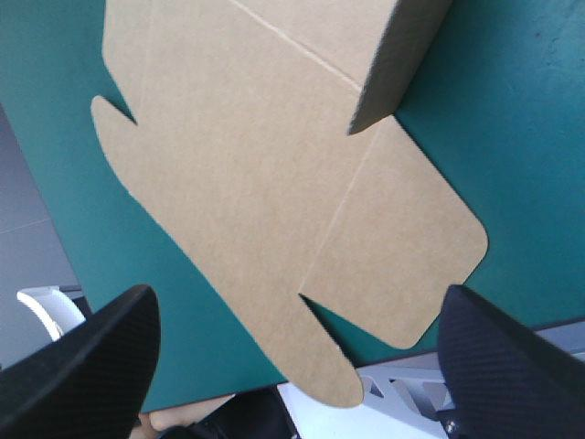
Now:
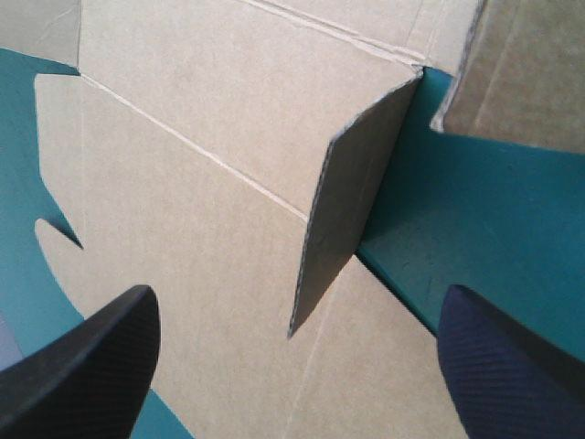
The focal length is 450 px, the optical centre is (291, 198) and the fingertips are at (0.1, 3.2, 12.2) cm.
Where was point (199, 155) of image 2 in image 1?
[265, 30]
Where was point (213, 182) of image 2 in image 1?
[274, 55]
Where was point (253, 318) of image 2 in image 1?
[292, 180]
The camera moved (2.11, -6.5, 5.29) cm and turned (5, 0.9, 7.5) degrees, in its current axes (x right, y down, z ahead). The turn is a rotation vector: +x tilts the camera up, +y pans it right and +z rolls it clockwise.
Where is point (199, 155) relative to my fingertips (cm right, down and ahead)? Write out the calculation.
In image 1: (265, 30)
Lens distortion: small
Without the rotation = (265, 30) rotated by (-5, -0.9, -7.5) degrees = (240, 78)
Shift in y = 78 - 155 = -77 px
Pixels from centre = 78 - 198 = -120 px
Depth = (focal length * move down - pixels from centre * move ahead) / shift = (450 * (-6.5) - (-120) * 5.29) / (-77) = (-2925 - (-634.8)) / (-77) = -2290.2 / (-77) = 29.7 cm
Right of the camera = (x - centre x) * depth / focal length = (199 - 291) * 29.7 / 450 = -6.1 cm
Down from the camera = (y - centre y) * depth / focal length = (155 - 198) * 29.7 / 450 = -2.8 cm
Offset = (right, down, depth) - fingertips = (-6.1, -2.8, 29.7) - (0.1, 3.2, 12.2) = (-6.2, -6.0, 17.5) cm
Would closing now pinch that exact spot? no
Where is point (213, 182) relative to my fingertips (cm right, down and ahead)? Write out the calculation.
In image 1: (274, 55)
Lens distortion: small
Without the rotation = (274, 55) rotated by (-5, -0.9, -7.5) degrees = (252, 101)
Shift in y = 101 - 182 = -81 px
Pixels from centre = 101 - 198 = -97 px
Depth = (focal length * move down - pixels from centre * move ahead) / shift = (450 * (-6.5) - (-97) * 5.29) / (-81) = (-2925 - (-513.13)) / (-81) = -2411.87 / (-81) = 29.8 cm
Right of the camera = (x - centre x) * depth / focal length = (213 - 291) * 29.8 / 450 = -5.2 cm
Down from the camera = (y - centre y) * depth / focal length = (182 - 198) * 29.8 / 450 = -1.1 cm
Offset = (right, down, depth) - fingertips = (-5.2, -1.1, 29.8) - (0.1, 3.2, 12.2) = (-5.3, -4.3, 17.6) cm
Would closing now pinch that exact spot? no
